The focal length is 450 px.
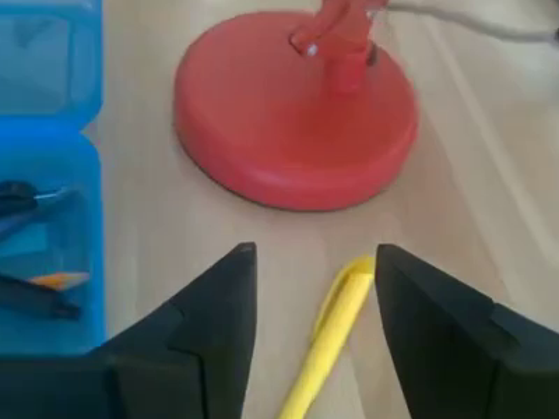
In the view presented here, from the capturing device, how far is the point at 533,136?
30.5cm

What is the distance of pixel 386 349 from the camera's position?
0.687ft

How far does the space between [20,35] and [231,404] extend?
0.960 feet

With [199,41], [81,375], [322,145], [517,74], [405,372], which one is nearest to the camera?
[81,375]

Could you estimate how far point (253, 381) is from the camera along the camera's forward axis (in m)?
0.193

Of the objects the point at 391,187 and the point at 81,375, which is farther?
the point at 391,187

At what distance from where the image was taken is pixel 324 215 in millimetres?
244

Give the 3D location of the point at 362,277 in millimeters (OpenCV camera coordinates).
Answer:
(39, 32, 216)

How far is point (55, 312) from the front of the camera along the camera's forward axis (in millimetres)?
183

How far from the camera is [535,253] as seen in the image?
25.2 cm

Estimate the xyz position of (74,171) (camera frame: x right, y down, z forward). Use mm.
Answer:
(-97, -18, 213)

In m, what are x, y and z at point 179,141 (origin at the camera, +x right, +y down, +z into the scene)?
(-0.057, -0.039, 0.257)

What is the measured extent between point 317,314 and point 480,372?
15.3 cm

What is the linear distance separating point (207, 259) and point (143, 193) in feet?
0.165

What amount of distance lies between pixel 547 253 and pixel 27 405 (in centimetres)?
27.5

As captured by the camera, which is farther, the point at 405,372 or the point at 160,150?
the point at 160,150

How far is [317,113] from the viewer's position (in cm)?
24.8

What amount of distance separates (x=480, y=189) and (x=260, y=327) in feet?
0.519

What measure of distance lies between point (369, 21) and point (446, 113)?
0.107 metres

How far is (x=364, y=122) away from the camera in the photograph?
25.0 cm

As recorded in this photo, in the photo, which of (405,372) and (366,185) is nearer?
(405,372)

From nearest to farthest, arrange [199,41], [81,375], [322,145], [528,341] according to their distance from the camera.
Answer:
1. [81,375]
2. [528,341]
3. [322,145]
4. [199,41]

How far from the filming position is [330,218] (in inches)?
9.59
